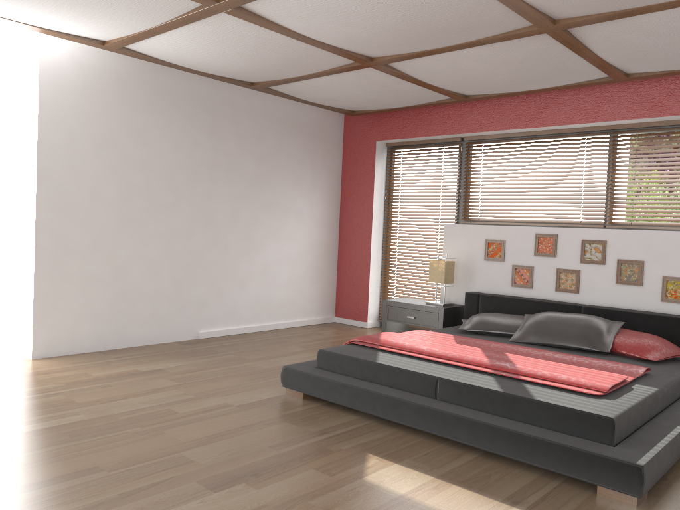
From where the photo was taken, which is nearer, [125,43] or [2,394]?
[2,394]

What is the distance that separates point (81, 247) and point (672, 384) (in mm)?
4259

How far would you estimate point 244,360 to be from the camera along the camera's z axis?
15.7ft

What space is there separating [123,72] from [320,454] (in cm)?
361

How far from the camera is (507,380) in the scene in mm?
3218

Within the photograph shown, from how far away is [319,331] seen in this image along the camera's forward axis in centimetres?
628

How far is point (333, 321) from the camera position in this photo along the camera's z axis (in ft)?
22.8

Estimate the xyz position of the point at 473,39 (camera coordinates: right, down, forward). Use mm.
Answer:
(871, -1402, 3832)

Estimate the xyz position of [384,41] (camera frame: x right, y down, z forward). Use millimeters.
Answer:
(288, -1395, 3847)

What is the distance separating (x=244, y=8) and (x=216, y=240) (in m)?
2.60

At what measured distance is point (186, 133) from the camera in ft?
17.6

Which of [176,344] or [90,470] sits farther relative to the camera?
[176,344]

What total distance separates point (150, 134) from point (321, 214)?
2.25 metres

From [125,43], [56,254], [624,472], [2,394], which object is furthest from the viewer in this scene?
[56,254]

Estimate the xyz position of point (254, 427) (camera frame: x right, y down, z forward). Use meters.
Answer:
(-0.46, 0.94, 3.18)

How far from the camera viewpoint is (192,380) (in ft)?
13.4

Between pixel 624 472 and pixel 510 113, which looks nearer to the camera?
pixel 624 472

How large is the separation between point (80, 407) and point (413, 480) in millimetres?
1988

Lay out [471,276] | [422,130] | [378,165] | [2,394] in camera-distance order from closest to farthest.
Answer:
[2,394] → [471,276] → [422,130] → [378,165]

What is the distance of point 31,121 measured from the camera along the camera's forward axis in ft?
14.7

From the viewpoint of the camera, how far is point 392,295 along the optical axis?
21.8ft

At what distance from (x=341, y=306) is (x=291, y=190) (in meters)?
1.53

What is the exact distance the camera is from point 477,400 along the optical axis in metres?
3.06
